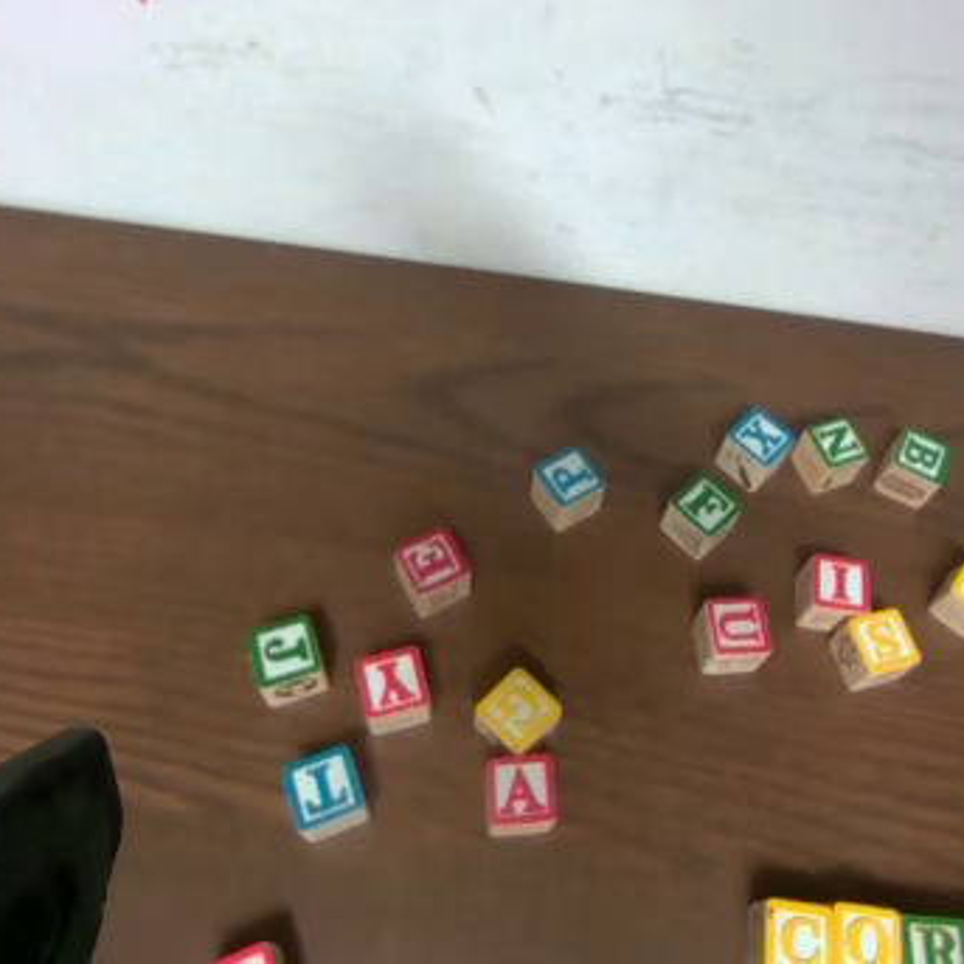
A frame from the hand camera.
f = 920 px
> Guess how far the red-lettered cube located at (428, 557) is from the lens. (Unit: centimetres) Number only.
46.3
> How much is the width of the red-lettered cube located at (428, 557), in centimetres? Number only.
3.5
